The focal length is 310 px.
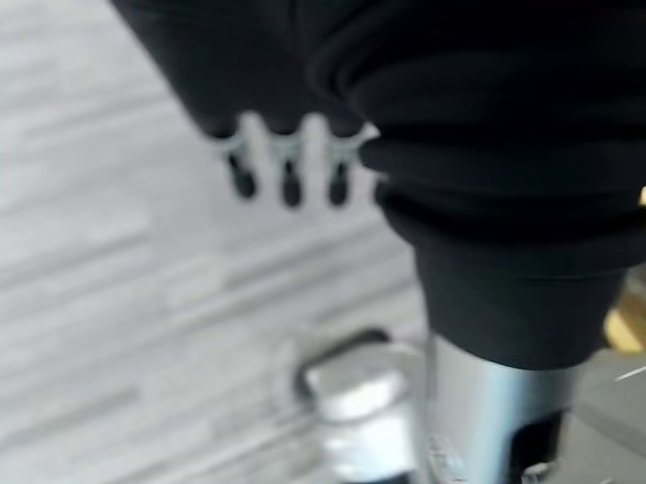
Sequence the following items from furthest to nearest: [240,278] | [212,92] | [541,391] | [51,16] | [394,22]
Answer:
[51,16] → [240,278] → [541,391] → [212,92] → [394,22]

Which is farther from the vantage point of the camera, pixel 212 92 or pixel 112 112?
pixel 112 112

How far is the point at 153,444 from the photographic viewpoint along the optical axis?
1.721 feet

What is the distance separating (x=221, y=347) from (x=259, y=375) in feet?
0.287

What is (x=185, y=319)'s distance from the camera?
58.9cm

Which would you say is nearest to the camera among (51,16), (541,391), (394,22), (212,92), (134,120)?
(394,22)

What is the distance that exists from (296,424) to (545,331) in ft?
1.706

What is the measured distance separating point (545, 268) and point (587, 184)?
26 millimetres

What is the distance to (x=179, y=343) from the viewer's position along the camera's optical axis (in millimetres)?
575

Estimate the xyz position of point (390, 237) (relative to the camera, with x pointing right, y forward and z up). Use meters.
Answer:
(0.128, 0.672, 0.049)

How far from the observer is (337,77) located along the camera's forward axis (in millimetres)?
83

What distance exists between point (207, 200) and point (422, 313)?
19.73 inches

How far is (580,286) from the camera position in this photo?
0.106 meters

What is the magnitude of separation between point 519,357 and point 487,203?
0.224 ft

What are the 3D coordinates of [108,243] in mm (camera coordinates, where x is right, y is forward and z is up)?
(-437, 625, 33)

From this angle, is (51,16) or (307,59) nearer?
(307,59)

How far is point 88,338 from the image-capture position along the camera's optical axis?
1.860 feet

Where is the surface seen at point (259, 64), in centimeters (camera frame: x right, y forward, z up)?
(-2.1, 9.5, 5.9)

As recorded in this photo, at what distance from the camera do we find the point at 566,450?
0.711 ft

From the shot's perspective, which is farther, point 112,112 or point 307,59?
point 112,112

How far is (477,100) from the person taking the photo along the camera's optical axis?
0.086 metres

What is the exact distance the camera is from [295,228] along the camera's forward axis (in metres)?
0.662

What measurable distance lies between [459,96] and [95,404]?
0.687m
